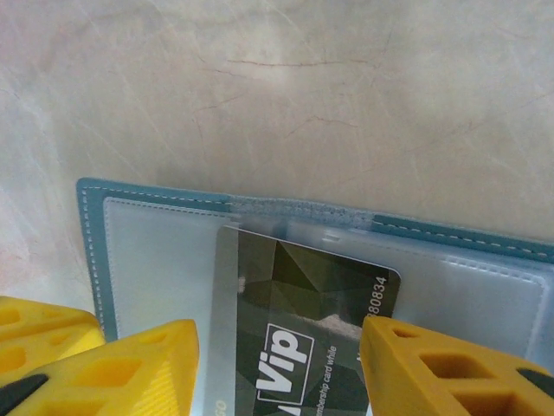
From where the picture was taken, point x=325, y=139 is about 10 centimetres away.
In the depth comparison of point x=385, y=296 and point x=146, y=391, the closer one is point x=146, y=391.
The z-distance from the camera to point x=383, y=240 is 9 centimetres.
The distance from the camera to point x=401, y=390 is 7 centimetres.
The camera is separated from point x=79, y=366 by 7 centimetres.
